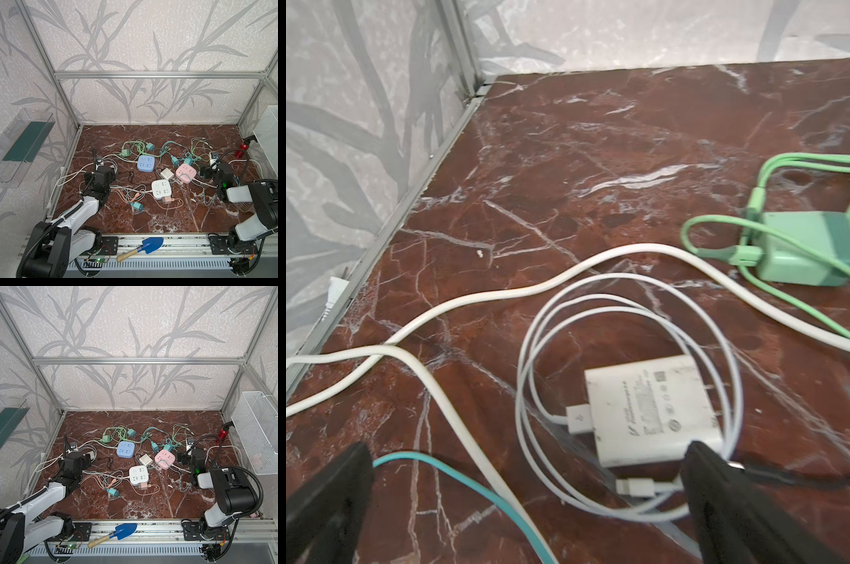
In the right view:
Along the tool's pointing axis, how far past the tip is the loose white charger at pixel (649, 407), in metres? 0.056 metres
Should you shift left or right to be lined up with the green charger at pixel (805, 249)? right
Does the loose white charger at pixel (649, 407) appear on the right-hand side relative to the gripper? yep
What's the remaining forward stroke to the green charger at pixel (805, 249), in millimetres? 117 millimetres
